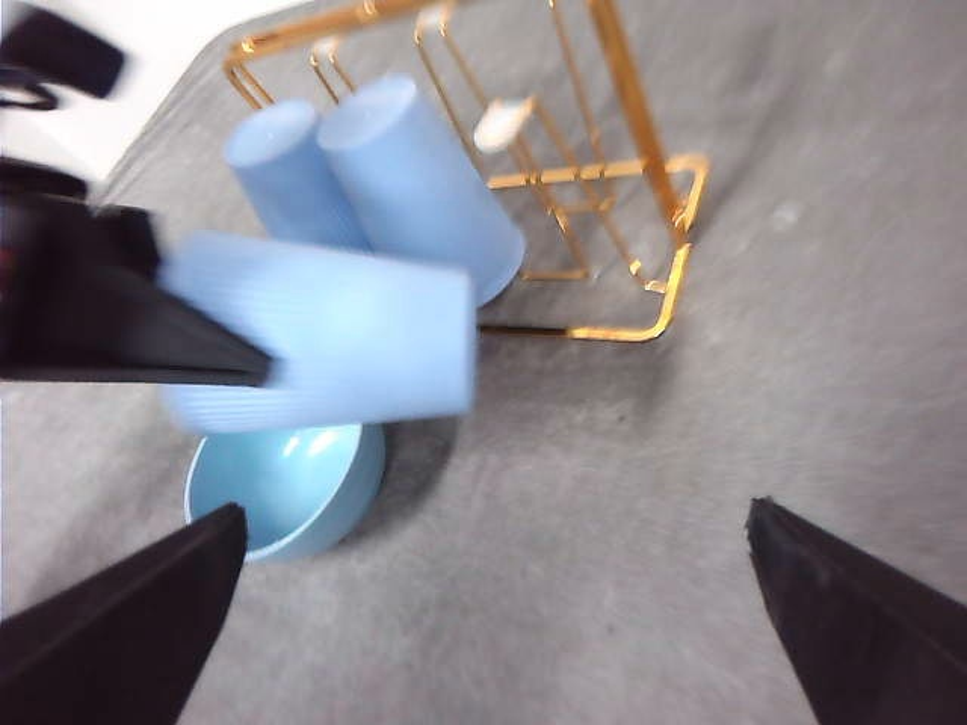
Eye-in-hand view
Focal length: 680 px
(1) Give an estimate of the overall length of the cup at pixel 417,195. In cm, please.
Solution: Roughly 12.7 centimeters.
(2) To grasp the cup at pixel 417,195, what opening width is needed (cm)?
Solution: Approximately 6.7 centimeters.
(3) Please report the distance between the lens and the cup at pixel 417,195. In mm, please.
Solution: It's roughly 336 millimeters from the lens.
